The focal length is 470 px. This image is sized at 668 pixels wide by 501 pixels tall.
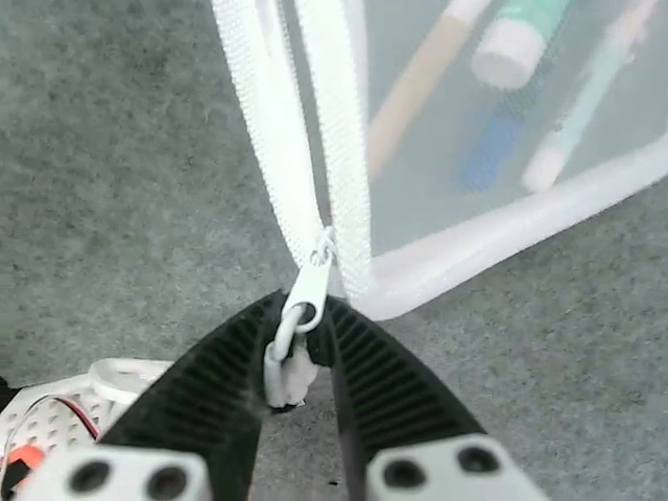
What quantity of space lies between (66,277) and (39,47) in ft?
0.332

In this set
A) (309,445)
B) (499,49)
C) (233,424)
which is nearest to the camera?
(233,424)

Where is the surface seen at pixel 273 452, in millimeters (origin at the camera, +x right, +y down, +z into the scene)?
(-30, 114, 265)

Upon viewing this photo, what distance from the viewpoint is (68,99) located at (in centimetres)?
20.3

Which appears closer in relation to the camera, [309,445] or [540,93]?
[540,93]

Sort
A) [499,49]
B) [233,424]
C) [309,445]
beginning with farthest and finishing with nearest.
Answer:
[309,445]
[499,49]
[233,424]

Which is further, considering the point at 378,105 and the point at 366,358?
the point at 378,105

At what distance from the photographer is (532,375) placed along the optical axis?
0.837 ft

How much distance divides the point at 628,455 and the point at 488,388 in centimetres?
9.8

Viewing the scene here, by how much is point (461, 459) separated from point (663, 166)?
0.217 m

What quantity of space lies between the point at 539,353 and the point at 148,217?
8.21 inches

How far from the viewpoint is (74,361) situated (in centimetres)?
23.8

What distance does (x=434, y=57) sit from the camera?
205 mm

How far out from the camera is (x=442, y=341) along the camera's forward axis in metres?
0.248

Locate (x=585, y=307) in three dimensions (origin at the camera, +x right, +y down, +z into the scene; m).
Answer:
(0.132, 0.031, 0.245)

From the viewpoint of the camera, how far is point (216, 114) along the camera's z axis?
20.8 cm

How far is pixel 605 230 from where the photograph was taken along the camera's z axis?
23.3 centimetres

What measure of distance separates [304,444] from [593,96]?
22.8 centimetres

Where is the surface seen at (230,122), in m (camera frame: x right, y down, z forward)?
(-0.043, -0.055, 0.210)

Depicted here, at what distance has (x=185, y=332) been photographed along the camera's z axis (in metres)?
0.237

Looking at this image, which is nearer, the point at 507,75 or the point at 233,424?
the point at 233,424

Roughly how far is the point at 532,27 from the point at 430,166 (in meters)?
0.071

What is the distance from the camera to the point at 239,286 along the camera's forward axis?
9.16 inches
